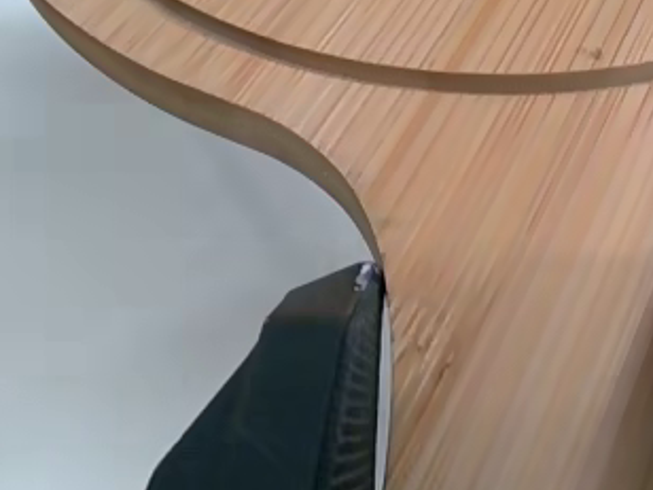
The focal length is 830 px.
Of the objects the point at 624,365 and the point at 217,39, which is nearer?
the point at 624,365

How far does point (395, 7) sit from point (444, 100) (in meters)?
0.02

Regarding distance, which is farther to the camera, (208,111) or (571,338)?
(208,111)

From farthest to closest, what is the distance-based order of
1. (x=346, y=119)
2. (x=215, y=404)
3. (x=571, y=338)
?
(x=346, y=119)
(x=571, y=338)
(x=215, y=404)

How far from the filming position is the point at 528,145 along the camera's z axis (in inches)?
4.14

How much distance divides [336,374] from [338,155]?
43mm

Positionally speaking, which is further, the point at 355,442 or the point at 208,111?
the point at 208,111

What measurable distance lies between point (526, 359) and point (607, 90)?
41 mm

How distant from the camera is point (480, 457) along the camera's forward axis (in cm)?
8.6

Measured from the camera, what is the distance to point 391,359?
93 millimetres

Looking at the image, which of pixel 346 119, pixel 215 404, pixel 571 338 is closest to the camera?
pixel 215 404

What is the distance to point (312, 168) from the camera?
0.12 m

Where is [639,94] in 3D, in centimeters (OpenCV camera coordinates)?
(4.2, -2.0, 10.7)

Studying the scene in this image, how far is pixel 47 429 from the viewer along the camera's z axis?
215 mm

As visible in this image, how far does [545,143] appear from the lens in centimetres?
10.5

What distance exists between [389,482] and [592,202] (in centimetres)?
4.2

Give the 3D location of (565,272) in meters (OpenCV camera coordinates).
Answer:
(0.028, 0.003, 0.095)

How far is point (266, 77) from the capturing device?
0.12m

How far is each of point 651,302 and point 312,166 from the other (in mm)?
48

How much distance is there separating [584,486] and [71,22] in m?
0.09

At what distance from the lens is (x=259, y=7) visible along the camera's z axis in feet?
0.40

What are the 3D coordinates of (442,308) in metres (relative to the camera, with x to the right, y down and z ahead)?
(0.013, 0.007, 0.095)

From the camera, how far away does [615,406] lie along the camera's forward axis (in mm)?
87
